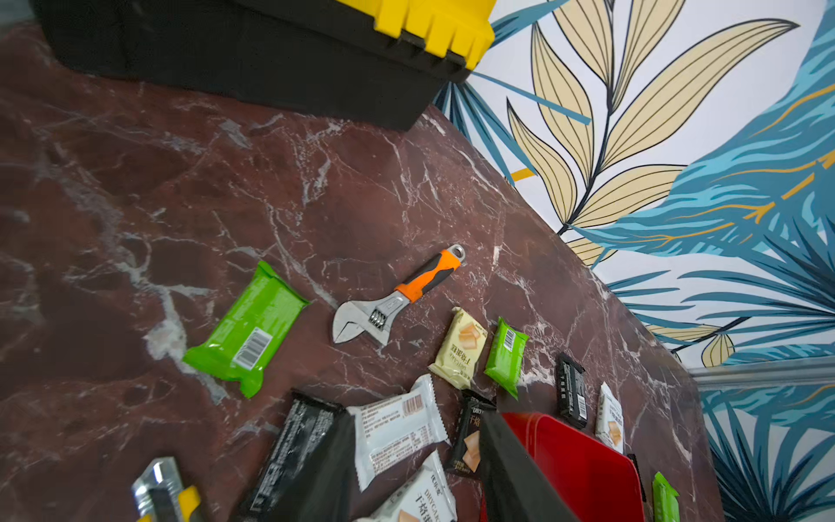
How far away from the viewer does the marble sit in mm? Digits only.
231
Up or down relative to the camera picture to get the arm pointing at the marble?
up
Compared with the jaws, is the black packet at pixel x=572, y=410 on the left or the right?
right
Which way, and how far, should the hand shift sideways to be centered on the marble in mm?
left by 202
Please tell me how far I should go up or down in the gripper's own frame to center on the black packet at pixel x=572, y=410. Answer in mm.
down by 251
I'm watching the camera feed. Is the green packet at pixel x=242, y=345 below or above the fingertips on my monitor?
above
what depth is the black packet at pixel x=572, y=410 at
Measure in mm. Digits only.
384
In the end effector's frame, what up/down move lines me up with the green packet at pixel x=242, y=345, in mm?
down by 61
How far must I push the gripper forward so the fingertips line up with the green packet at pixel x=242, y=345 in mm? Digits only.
102
